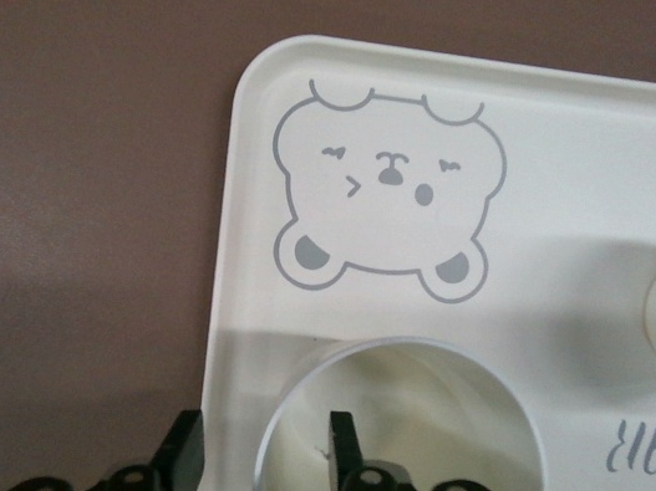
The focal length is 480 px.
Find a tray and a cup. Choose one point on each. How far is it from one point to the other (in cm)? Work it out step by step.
Tray: at (486, 208), depth ≈ 21.3 cm
Cup: at (433, 413), depth ≈ 19.2 cm
Offset across the image ≈ 9.0 cm
Depth offset = 21.3 - 19.2 = 2.1 cm
Distance = sqrt(offset across the image^2 + depth offset^2) = sqrt(9.0^2 + 2.1^2) = 9.2 cm
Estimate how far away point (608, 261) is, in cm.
21.7
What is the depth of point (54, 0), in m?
0.206
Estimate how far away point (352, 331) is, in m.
0.206
